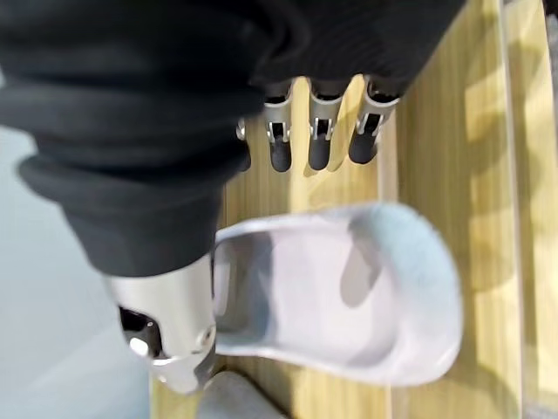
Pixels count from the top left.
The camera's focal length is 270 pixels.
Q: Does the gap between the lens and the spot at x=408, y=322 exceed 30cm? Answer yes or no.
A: No.
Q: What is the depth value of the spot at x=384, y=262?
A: 12.6cm.
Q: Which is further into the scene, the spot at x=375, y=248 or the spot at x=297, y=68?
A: The spot at x=375, y=248.
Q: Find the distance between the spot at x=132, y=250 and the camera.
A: 5.8cm.
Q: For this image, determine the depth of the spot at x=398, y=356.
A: 12.3cm.
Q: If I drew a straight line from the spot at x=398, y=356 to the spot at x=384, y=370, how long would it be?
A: 1.1cm.
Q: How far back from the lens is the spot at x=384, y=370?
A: 12.9cm.
